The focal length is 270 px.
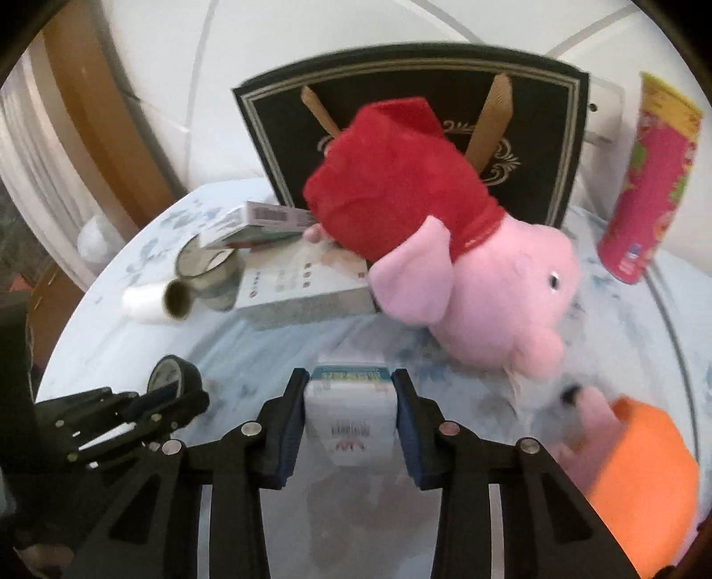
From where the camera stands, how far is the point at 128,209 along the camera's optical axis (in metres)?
0.556

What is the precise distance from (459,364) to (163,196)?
2.373 ft

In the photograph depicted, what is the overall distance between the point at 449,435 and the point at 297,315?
0.165 meters

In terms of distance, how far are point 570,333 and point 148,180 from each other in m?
0.798

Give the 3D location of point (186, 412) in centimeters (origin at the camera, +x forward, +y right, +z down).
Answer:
(14.2, -10.4, 6.9)

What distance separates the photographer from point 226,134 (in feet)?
1.342

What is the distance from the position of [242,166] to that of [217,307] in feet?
1.158

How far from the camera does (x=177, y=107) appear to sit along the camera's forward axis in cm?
37.8

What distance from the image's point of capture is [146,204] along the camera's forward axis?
516 millimetres

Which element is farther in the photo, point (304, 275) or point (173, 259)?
point (173, 259)

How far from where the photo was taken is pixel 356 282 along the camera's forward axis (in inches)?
7.68

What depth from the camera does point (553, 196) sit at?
167mm

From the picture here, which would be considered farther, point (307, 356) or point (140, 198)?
point (140, 198)

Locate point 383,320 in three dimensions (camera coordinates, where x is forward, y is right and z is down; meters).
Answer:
(0.213, 0.025, 0.012)

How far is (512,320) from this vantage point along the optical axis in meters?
0.121

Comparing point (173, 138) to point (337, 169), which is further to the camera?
point (173, 138)

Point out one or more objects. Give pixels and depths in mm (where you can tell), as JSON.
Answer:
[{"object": "red dress", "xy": [400, 178], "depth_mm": 128}, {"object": "grey box", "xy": [307, 285], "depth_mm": 205}, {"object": "pink snack can", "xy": [645, 187]}, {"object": "black gift bag", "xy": [412, 78], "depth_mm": 131}]

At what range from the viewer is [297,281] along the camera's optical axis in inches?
8.24
